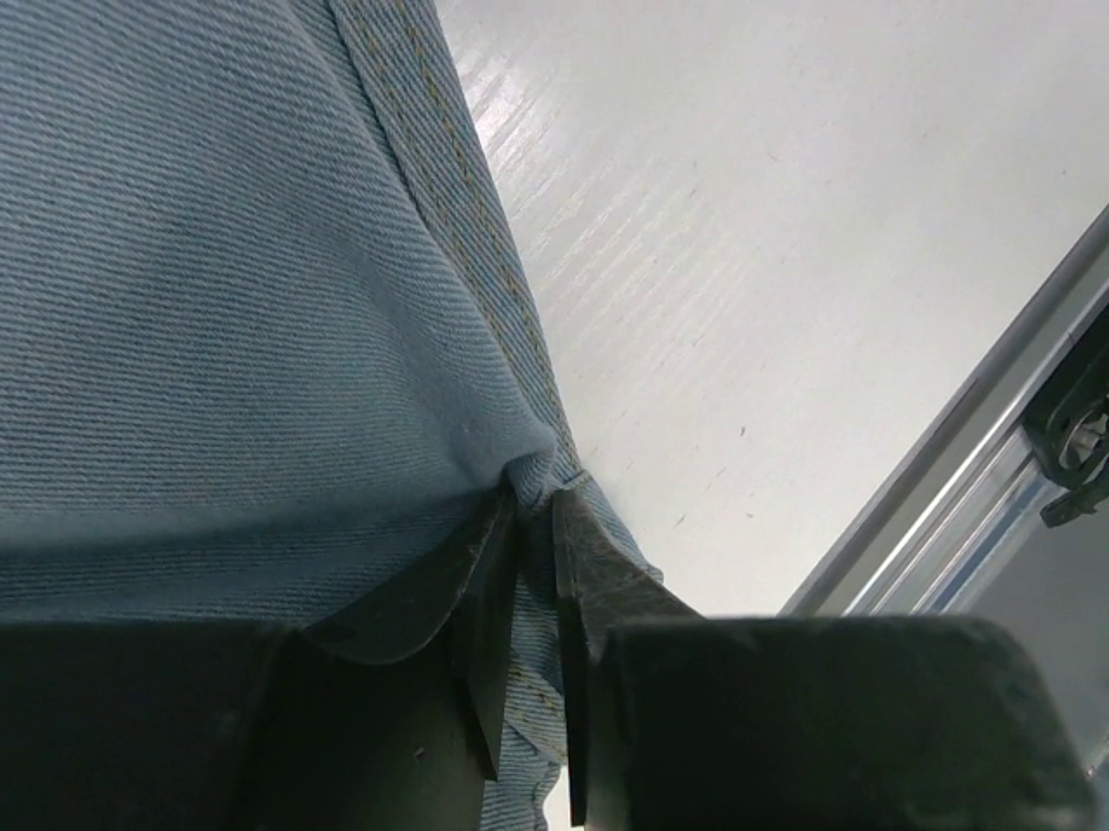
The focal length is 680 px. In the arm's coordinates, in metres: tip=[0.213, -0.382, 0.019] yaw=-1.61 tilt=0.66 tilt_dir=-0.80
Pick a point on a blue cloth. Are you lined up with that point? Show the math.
Blue cloth: pixel (274, 367)
Spot straight below the gripper: (532, 498)
Offset right in the image ≈ -0.048 m
Offset up in the image ≈ 0.038 m
Image right, in the arm's axes = (cos(yaw), sin(yaw)) = (cos(-1.61), sin(-1.61)) = (-0.039, -0.999)
Image up, in the arm's axes = (-sin(yaw), cos(yaw)) = (0.999, -0.039)
Move = offset right × image right + offset up × image up = -0.048 × (-0.039, -0.999) + 0.038 × (0.999, -0.039) = (0.040, 0.046) m
Target = tip + move = (0.213, -0.382) + (0.040, 0.046) = (0.253, -0.336) m
Distance to move = √(0.040² + 0.046²) = 0.061 m
Lined up (within 0.02 m)? 0.061 ≥ 0.02, so no
